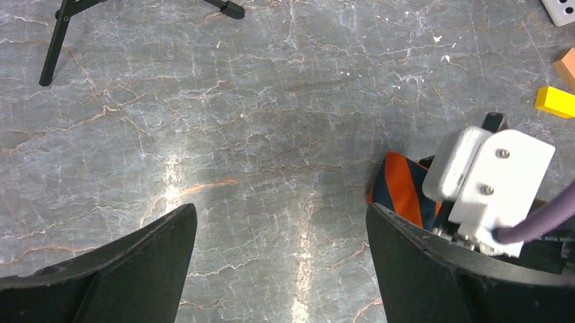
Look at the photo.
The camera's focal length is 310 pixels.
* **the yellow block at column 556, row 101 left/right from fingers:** 33 cm to the right
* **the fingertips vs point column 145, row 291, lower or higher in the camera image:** higher
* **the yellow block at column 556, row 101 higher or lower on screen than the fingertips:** higher
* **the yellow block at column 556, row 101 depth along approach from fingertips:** 22 cm
